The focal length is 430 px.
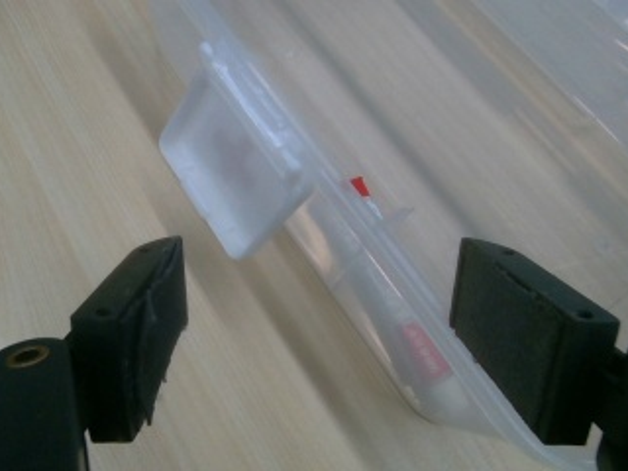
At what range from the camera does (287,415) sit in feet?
0.676

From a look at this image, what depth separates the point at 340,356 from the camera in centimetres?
21.9

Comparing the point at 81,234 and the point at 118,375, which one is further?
the point at 81,234

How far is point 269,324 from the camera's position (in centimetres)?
22.0

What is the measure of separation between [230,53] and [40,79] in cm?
17.5

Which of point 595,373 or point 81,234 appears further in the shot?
point 81,234

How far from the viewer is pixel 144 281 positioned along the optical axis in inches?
3.03

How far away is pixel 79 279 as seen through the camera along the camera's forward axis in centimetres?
21.4

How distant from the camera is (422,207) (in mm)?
254

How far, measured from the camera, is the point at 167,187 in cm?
23.8

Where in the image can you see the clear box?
(552,197)

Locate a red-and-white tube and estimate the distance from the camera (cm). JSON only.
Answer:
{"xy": [413, 344], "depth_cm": 22.6}

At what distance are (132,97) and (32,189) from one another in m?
0.080

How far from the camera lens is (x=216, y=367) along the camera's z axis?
0.684 ft

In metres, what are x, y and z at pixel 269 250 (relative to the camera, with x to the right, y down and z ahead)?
(-0.024, 0.008, 0.233)

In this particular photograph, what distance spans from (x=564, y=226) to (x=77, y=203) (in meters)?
0.281

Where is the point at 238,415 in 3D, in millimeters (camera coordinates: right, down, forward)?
(-37, 87, 203)

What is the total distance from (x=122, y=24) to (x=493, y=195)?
0.261m

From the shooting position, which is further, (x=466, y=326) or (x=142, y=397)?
(x=466, y=326)
